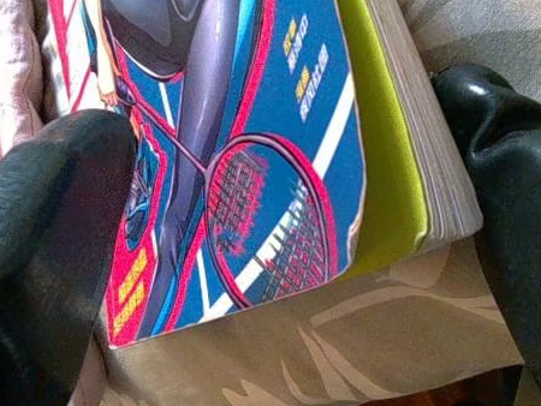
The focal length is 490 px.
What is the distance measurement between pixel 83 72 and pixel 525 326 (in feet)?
0.607

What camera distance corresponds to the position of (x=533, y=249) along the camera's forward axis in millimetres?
68

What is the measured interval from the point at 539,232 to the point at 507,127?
1.8cm

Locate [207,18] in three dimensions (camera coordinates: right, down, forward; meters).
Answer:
(-0.015, -0.044, 0.113)

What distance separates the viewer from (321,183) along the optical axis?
82mm

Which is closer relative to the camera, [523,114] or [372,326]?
[523,114]

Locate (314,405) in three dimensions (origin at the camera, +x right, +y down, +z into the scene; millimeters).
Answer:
(15, 71, 171)

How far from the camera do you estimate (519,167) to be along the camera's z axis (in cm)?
7.0

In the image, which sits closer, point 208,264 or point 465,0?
point 465,0

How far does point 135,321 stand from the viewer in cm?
15.2

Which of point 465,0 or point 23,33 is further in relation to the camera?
point 23,33

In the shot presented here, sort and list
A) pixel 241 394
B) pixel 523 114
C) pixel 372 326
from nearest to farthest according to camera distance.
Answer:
1. pixel 523 114
2. pixel 372 326
3. pixel 241 394

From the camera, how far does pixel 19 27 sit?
0.259m

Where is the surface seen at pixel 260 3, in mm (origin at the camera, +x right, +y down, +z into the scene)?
(-2, -40, 95)

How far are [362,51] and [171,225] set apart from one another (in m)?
0.075

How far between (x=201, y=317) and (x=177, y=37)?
0.073m

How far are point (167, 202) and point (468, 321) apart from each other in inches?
3.31

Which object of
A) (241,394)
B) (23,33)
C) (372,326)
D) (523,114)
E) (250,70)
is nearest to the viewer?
(523,114)

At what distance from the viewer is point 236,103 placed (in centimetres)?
10.8

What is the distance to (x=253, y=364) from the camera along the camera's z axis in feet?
0.552

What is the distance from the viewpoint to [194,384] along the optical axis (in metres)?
0.196

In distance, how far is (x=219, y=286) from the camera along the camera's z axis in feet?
0.383
